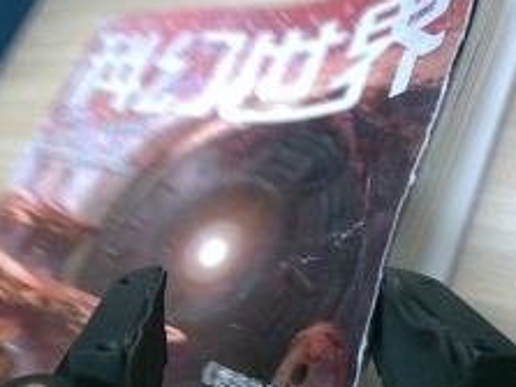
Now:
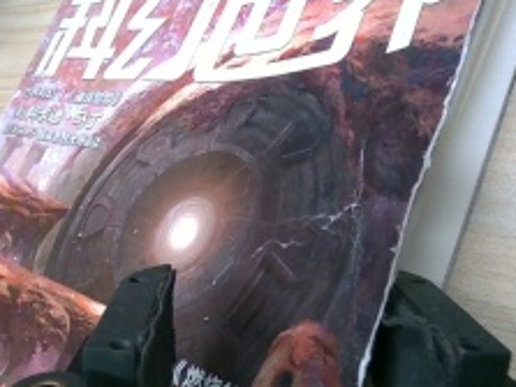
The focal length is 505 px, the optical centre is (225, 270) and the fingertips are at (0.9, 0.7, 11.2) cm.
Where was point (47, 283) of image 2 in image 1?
[79, 295]
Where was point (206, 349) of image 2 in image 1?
[234, 352]
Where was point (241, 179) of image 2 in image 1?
[267, 207]
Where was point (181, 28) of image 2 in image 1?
[206, 72]
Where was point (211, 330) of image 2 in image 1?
[239, 335]
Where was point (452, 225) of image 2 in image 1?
[449, 248]
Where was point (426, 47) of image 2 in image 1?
[418, 90]
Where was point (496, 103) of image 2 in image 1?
[485, 143]
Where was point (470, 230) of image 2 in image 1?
[465, 252]
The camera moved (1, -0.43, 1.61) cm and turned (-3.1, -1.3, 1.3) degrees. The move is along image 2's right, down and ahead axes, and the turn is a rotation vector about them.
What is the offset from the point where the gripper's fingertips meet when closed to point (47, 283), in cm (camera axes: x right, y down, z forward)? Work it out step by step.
Same point in image 1: (79, 295)
Lens distortion: small
With the camera's turn undone = (79, 295) rotated by (3.1, 1.3, -1.3) degrees = (92, 271)
Shift in x = 92 - 47 = 45 px
Pixels from centre = 92 - 225 = -133 px
Depth = (focal length · move right - pixels from centre · move ahead) / shift = (505 · 1 - (-133) · 1.61) / 45 = (505 - (-214.13)) / 45 = 719.13 / 45 = 16.0 cm
Right of the camera = (x - centre x) · depth / focal length = (47 - 225) · 16.0 / 505 = -5.6 cm
Down from the camera = (y - centre y) · depth / focal length = (283 - 270) · 16.0 / 505 = 0.4 cm
From the fingertips = (right, down, depth) - fingertips = (-5.6, 0.4, 16.0) - (0.9, 0.7, 11.2) = (-6.5, -0.3, 4.8) cm
Would closing now pinch that exact spot? no
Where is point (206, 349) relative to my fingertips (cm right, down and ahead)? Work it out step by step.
Same point in image 1: (234, 352)
Lens distortion: small
With the camera's turn undone = (234, 352) rotated by (3.1, 1.3, -1.3) degrees = (247, 324)
Shift in x = 247 - 206 = 41 px
Pixels from centre = 247 - 225 = 22 px
Depth = (focal length · move right - pixels from centre · move ahead) / shift = (505 · 1 - 22 · 1.61) / 41 = (505 - 35.42) / 41 = 469.58 / 41 = 11.5 cm
Right of the camera = (x - centre x) · depth / focal length = (206 - 225) · 11.5 / 505 = -0.4 cm
Down from the camera = (y - centre y) · depth / focal length = (349 - 270) · 11.5 / 505 = 1.8 cm
From the fingertips = (right, down, depth) - fingertips = (-0.4, 1.8, 11.5) - (0.9, 0.7, 11.2) = (-1.3, 1.1, 0.3) cm
Would closing now pinch that exact spot? maybe
